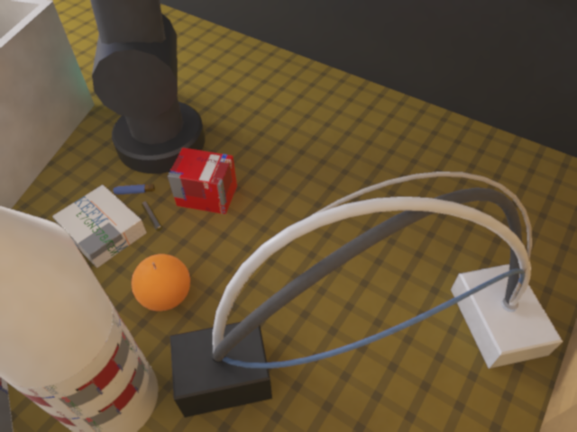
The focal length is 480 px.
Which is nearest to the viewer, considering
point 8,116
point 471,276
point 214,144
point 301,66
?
point 471,276

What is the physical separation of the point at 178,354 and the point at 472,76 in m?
0.55

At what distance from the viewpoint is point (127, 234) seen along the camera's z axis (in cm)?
58.1

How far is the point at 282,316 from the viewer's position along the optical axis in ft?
1.75

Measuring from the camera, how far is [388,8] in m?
0.69

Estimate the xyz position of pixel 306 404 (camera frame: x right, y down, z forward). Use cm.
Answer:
(1.8, 18.6, 47.3)

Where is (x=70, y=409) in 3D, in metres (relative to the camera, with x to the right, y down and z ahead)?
(-0.168, 0.150, 0.372)

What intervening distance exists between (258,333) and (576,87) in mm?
511

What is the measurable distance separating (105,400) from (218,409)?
11.9cm

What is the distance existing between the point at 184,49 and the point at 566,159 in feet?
2.12

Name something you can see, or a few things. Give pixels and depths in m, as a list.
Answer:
- plug (133,189): 0.641 m
- box (100,225): 0.579 m

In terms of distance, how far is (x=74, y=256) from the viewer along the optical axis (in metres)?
0.30

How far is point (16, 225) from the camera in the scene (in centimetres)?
27.4

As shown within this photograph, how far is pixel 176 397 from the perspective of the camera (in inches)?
16.66

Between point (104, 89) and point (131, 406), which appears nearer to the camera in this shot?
point (131, 406)

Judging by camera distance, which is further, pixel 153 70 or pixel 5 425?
pixel 153 70

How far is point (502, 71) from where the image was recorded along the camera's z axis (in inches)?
25.98

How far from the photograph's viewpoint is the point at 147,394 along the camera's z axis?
1.473ft
